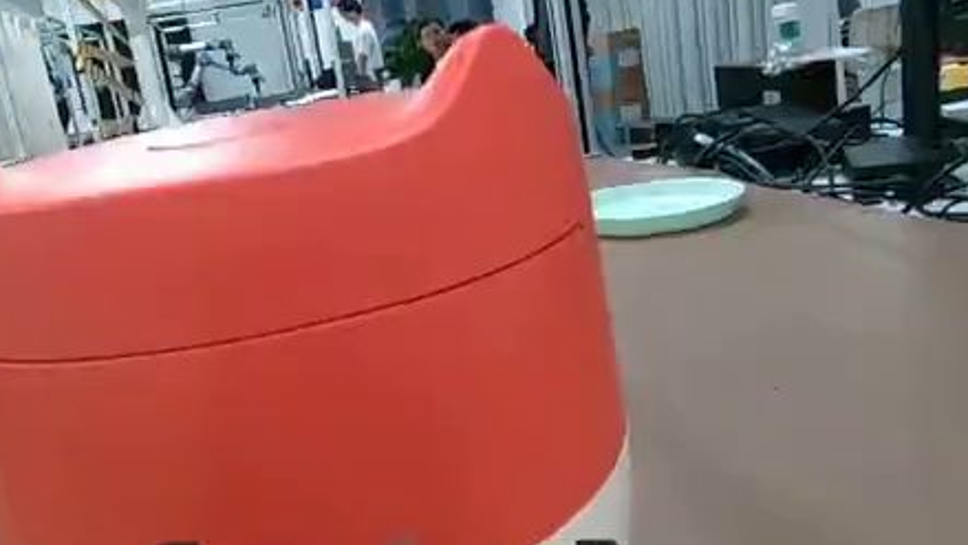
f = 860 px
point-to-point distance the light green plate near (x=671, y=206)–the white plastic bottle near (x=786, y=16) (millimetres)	647
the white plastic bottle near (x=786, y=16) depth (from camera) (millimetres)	1351
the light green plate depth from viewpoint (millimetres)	889
